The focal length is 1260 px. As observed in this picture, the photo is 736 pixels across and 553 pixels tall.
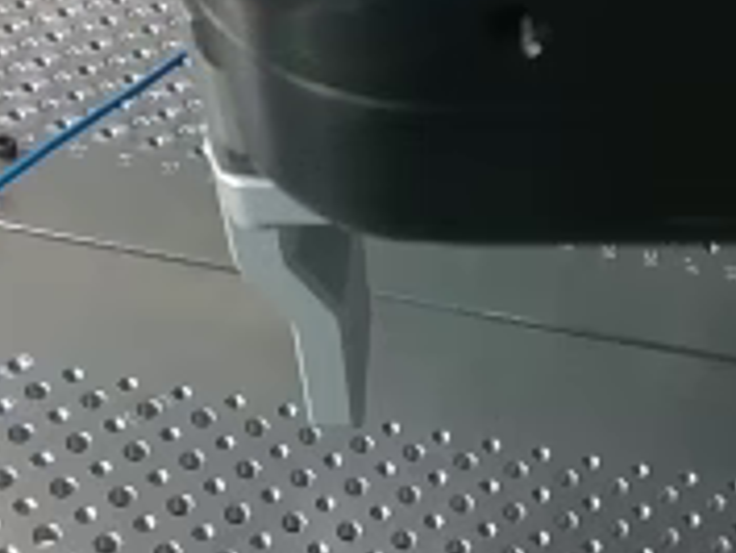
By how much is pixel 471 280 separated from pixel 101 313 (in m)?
0.155

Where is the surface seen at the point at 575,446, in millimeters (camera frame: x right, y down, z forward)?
(82, 67, 490)

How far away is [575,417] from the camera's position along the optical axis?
0.500 metres

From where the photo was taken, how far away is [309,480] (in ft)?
1.517

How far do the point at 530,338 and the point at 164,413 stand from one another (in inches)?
6.10

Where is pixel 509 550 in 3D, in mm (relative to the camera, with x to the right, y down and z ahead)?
(51, 100, 453)

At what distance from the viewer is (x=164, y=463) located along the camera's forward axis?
18.07 inches

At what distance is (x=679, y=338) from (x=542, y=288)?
0.209 ft

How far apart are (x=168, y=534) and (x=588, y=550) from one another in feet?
0.501

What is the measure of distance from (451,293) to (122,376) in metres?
0.142

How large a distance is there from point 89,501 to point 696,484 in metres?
0.228

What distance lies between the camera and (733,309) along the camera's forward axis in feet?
1.830

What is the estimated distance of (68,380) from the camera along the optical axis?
19.08 inches

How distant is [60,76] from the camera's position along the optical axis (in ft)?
1.981

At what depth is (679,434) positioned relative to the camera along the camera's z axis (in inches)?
19.75

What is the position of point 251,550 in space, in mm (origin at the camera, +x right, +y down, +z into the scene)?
(-40, 95, 437)

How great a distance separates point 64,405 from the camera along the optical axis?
471mm

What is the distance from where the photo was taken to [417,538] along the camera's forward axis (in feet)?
1.475
